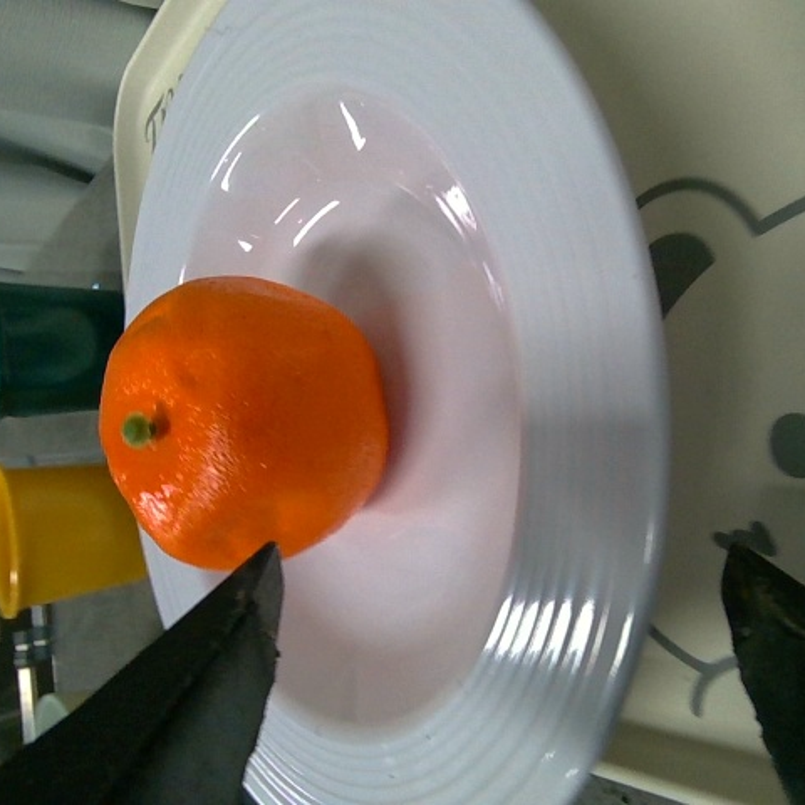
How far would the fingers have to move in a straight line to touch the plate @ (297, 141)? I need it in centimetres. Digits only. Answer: 13.3
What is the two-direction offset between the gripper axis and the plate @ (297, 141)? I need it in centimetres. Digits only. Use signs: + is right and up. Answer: -4.6, 4.2
